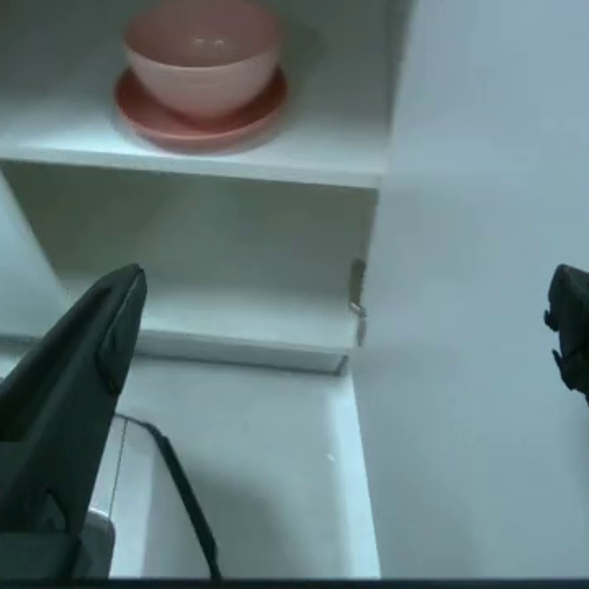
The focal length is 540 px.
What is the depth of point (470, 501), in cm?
30.9
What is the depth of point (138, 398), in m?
0.768
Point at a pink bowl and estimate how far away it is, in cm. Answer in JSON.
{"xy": [203, 43], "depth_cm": 51.2}
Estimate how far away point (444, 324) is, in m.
0.339
